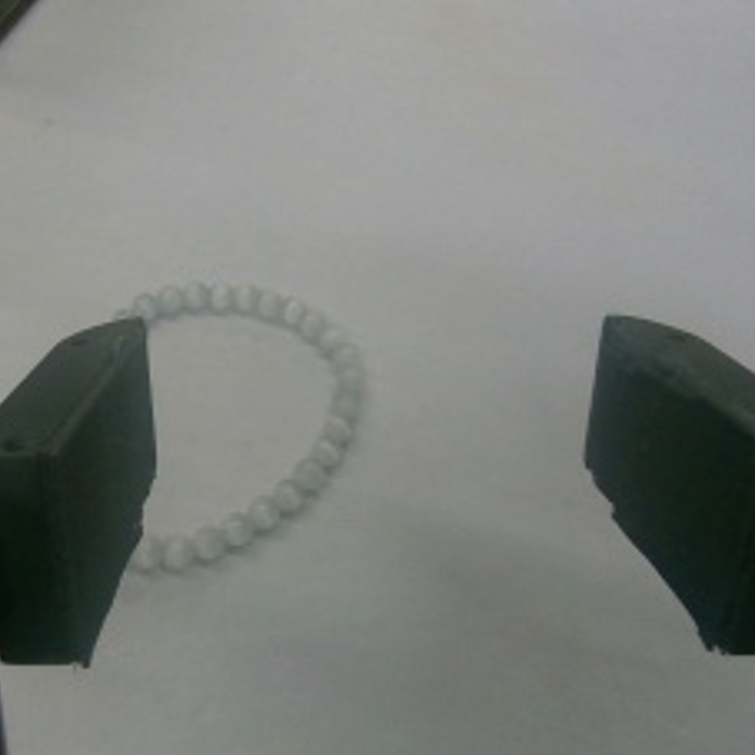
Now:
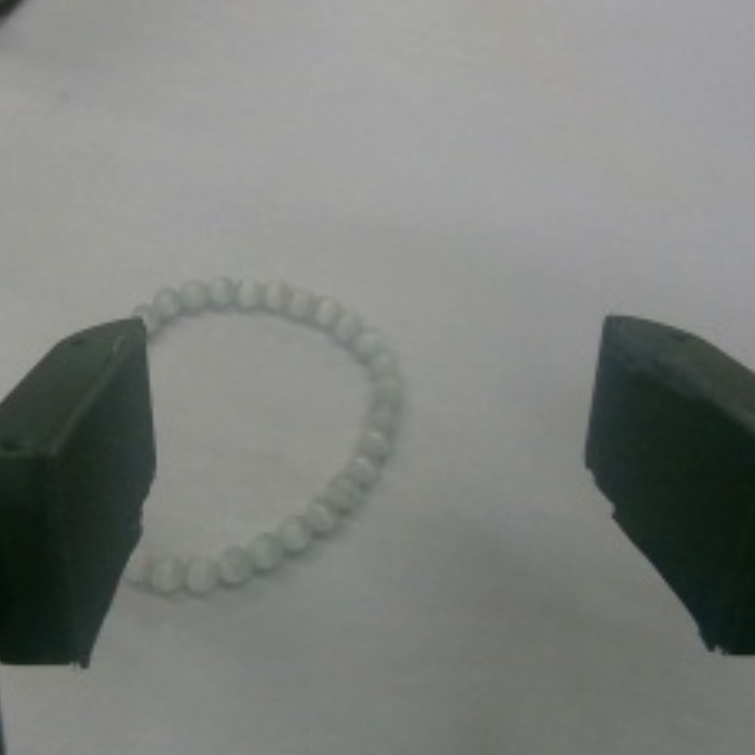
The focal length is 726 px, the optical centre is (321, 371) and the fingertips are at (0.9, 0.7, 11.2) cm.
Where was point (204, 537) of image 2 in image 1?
[180, 517]
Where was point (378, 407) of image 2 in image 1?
[341, 396]
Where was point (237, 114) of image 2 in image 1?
[212, 133]
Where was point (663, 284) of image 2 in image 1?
[616, 283]
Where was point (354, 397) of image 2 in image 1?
[319, 388]
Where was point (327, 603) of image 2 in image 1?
[295, 576]
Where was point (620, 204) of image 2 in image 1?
[574, 210]
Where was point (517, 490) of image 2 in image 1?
[473, 471]
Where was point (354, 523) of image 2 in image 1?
[319, 503]
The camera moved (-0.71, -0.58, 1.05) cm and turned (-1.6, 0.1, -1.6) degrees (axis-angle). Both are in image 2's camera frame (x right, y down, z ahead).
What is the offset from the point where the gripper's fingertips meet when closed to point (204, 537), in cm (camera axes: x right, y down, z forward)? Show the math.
Match in image 1: (180, 517)
Lens distortion: small
Corrected for the turn = (180, 517) rotated by (1.6, -0.1, 1.6) degrees = (176, 492)
Parallax in y = 492 - 537 = -45 px
Pixels from centre = 492 - 371 = 121 px
Depth = (focal length * move down - pixels from centre * move ahead) / parallax = (726 * (-0.58) - 121 * 1.05) / (-45) = (-421.08 - 127.05) / (-45) = -548.13 / (-45) = 12.2 cm
Right of the camera = (x - centre x) * depth / focal length = (204 - 321) * 12.2 / 726 = -2.0 cm
Down from the camera = (y - centre y) * depth / focal length = (537 - 371) * 12.2 / 726 = 2.8 cm
From the fingertips = (right, down, depth) - fingertips = (-2.0, 2.8, 12.2) - (0.9, 0.7, 11.2) = (-2.9, 2.1, 1.0) cm
Is that point where the fingertips would close? no
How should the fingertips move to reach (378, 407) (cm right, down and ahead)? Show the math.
Match in image 1: (341, 396)
Lens distortion: small
Corrected for the turn = (341, 396) rotated by (1.6, -0.1, 1.6) degrees = (339, 376)
Parallax in x = 339 - 378 = -39 px
Pixels from centre = 339 - 321 = 18 px
Depth = (focal length * move right - pixels from centre * move ahead) / parallax = (726 * (-0.71) - 18 * 1.05) / (-39) = (-515.46 - 18.9) / (-39) = -534.36 / (-39) = 13.7 cm
Right of the camera = (x - centre x) * depth / focal length = (378 - 321) * 13.7 / 726 = 1.1 cm
Down from the camera = (y - centre y) * depth / focal length = (407 - 371) * 13.7 / 726 = 0.7 cm
From the fingertips = (right, down, depth) - fingertips = (1.1, 0.7, 13.7) - (0.9, 0.7, 11.2) = (0.2, 0.0, 2.5) cm
Is that point where the fingertips would close? no
